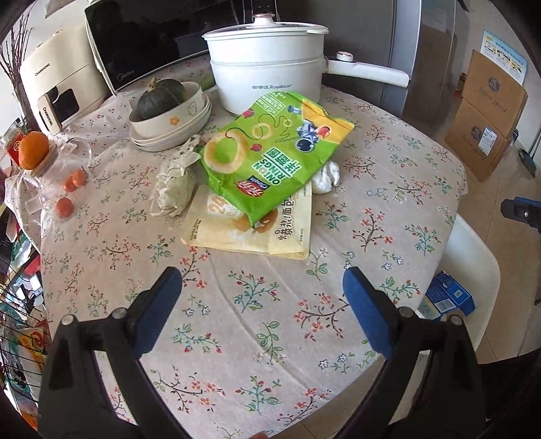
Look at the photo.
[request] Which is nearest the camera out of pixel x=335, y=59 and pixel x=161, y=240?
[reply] pixel x=161, y=240
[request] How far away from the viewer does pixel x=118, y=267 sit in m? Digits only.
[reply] 0.220
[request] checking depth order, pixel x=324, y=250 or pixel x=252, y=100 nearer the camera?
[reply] pixel x=324, y=250
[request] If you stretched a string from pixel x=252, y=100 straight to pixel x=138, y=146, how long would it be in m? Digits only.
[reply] 0.223
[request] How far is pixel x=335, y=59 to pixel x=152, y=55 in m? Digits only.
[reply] 0.388
